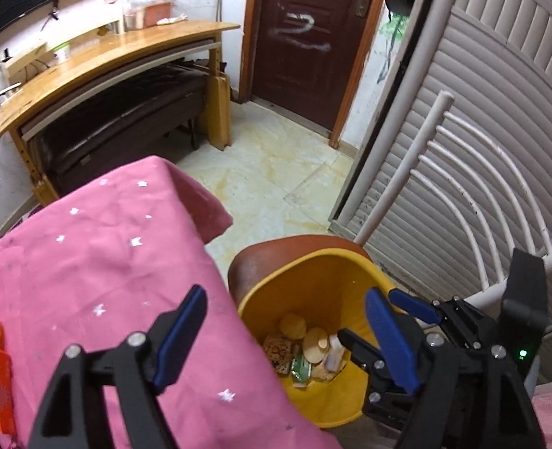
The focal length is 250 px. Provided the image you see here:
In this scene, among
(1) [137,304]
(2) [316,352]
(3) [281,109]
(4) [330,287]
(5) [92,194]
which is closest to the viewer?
(1) [137,304]

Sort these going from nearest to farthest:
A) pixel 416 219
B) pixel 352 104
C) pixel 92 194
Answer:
pixel 92 194 → pixel 416 219 → pixel 352 104

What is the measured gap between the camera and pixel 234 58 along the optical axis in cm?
153.7

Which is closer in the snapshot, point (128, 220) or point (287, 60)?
point (128, 220)

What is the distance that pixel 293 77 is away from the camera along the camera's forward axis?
1.457m

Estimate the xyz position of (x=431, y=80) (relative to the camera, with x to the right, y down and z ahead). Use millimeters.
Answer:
(413, -393, 479)

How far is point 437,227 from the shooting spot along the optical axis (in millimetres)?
744

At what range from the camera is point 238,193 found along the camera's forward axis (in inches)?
48.74

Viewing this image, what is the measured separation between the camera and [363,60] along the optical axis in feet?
3.433

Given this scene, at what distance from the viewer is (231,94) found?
1.776 meters

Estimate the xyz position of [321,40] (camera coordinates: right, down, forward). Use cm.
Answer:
(25.8, -110.7, 115.5)

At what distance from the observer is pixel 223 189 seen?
1.243 meters

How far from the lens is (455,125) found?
0.486 metres

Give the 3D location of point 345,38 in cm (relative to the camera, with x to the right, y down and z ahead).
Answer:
(37.8, -106.0, 106.0)

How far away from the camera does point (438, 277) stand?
85.5cm

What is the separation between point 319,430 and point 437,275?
0.975 metres

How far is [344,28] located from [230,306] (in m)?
1.493

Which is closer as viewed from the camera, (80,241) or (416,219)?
(80,241)

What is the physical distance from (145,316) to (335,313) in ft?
1.204

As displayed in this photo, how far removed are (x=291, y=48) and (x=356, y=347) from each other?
5.556 ft

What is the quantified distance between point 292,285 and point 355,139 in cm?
133.1

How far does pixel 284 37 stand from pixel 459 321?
1.728 meters

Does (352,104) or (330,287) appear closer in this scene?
(330,287)
